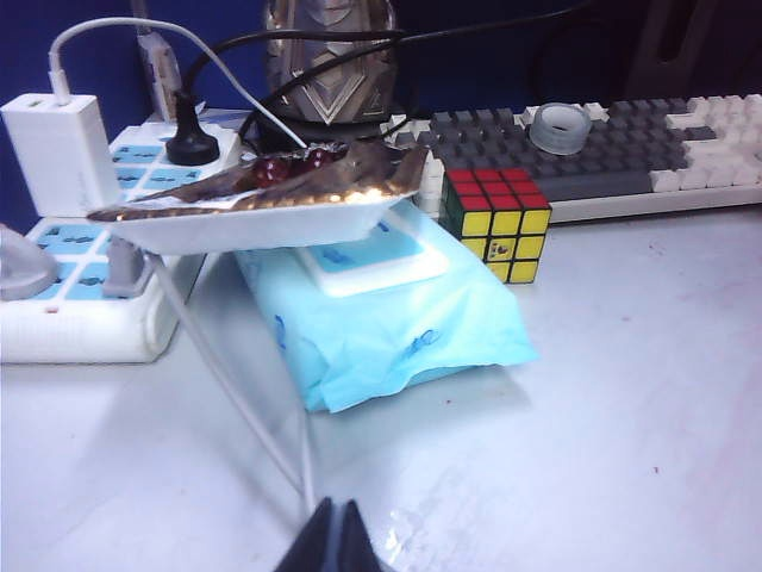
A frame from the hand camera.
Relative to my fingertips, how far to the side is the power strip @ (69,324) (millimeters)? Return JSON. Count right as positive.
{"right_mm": -153}
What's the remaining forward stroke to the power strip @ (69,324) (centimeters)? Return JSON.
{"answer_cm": 16.2}
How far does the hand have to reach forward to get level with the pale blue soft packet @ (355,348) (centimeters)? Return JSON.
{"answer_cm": 12.9}
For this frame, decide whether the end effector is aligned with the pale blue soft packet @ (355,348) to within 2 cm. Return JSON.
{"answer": false}
